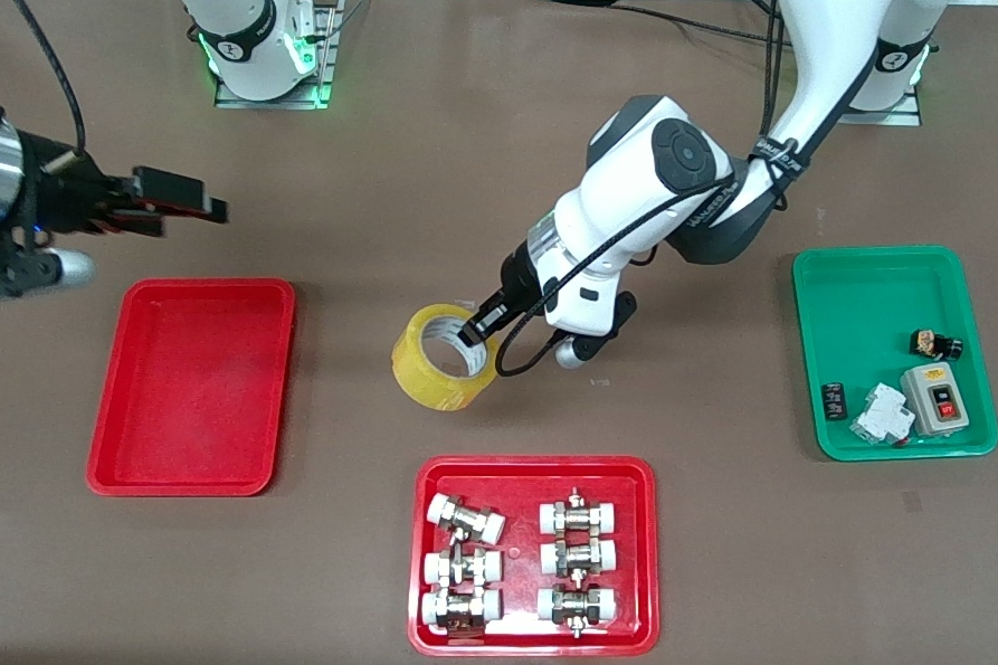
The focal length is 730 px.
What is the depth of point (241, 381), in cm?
110.2
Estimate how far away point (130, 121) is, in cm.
126.0
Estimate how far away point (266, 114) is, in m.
1.265
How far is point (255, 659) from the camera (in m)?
0.978
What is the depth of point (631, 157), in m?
0.589
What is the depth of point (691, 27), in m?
1.315
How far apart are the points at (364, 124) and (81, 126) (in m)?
0.491
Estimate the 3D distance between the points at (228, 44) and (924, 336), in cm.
117.7
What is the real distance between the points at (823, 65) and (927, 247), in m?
0.613
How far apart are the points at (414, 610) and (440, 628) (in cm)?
4.4
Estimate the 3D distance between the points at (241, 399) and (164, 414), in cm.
11.3
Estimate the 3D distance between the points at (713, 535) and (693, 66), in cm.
80.9
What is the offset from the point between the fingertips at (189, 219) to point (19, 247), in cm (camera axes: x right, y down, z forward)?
-4.0, 5.4, -17.3
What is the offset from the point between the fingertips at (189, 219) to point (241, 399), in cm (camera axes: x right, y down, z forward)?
-10.9, 20.0, 37.2
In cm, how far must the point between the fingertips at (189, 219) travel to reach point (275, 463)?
44.1
